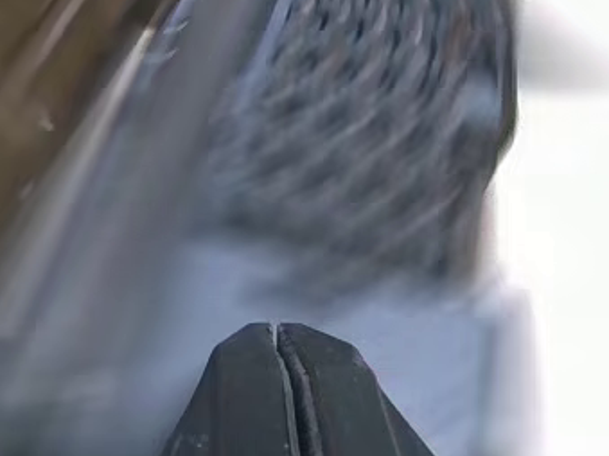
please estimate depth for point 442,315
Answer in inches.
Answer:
4.8 in
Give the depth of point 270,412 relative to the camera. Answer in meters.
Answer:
0.070 m
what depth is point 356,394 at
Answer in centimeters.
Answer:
7.4 cm
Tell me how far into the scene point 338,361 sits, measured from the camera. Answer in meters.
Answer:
0.079 m
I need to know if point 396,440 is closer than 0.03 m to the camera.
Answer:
no
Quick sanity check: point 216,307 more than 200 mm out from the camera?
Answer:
no
